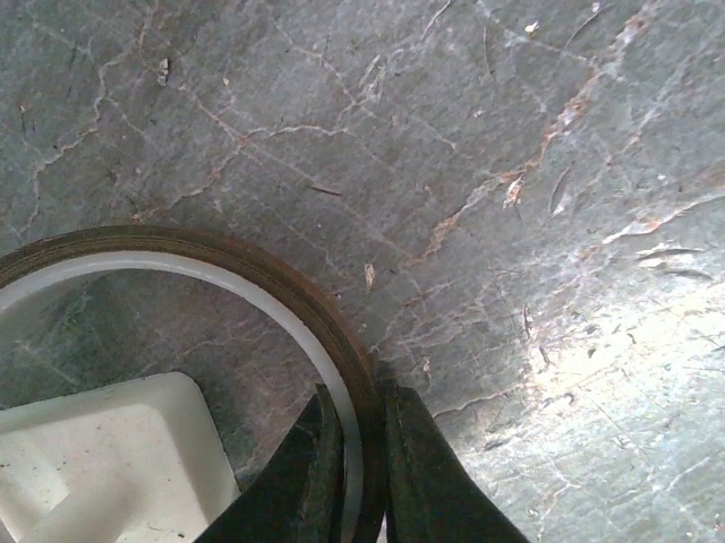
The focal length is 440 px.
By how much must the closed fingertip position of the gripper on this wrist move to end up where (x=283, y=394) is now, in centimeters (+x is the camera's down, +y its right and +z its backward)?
(-0.6, -2.1, -0.7)

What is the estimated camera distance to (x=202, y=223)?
0.310 ft

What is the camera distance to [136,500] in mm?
93

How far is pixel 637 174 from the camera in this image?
0.08m

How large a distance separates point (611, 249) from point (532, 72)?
3.7cm

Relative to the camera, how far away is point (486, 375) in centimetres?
9.6

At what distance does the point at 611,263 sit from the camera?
88 mm

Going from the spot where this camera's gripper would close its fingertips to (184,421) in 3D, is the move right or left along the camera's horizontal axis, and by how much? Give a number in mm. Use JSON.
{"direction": "left", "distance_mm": 40}

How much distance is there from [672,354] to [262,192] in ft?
0.30

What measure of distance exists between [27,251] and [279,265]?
2.11 inches

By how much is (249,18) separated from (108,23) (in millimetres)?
29

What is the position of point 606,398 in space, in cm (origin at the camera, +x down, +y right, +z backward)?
(2.6, 5.1, -9.4)

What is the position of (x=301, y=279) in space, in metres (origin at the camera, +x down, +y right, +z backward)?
(0.001, -0.014, -0.094)

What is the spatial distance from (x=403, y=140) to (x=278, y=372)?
5.8 cm

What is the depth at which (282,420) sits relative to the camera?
0.10 metres

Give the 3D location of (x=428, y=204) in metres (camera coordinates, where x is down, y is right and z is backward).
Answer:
(-0.015, 0.012, -0.089)

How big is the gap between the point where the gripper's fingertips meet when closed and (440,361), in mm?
21

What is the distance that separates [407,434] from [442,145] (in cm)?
5.4

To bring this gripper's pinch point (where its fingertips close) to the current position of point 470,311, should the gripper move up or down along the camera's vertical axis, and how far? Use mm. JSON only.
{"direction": "up", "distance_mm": 26}

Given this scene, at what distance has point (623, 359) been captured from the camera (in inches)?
3.62

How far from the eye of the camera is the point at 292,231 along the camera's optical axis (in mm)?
93

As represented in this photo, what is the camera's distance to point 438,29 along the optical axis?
0.08 m
